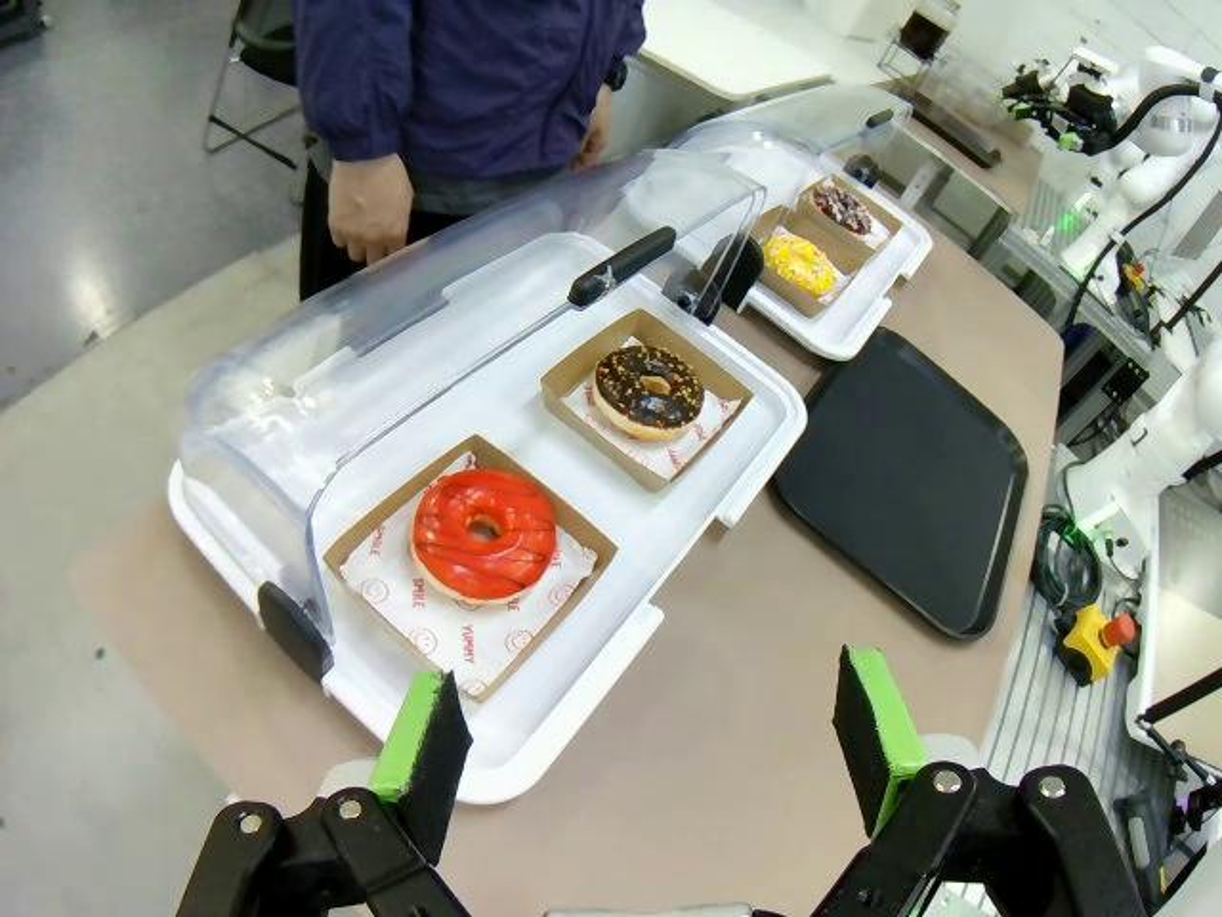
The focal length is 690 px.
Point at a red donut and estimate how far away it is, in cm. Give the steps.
Pixel: (485, 524)
Opposite edges: (413, 535), (554, 535)
Size in pixels = 554 − 413 = 141 px
True size ≈ 9.1 cm
Distance = focal length × true size ÷ size in pixels = 690 × 9.1 ÷ 141 = 44.5 cm
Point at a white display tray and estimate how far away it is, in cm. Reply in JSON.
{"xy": [527, 721], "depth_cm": 40.1}
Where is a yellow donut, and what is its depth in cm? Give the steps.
Pixel: (791, 256)
Opposite edges: (766, 242), (836, 282)
Size in pixels = √((836 − 766)² + (282 − 242)²) = 81 px
True size ≈ 9.2 cm
Distance = focal length × true size ÷ size in pixels = 690 × 9.2 ÷ 81 = 78.4 cm
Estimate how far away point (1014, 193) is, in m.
1.378
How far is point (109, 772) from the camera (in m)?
0.959
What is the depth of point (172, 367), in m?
1.424
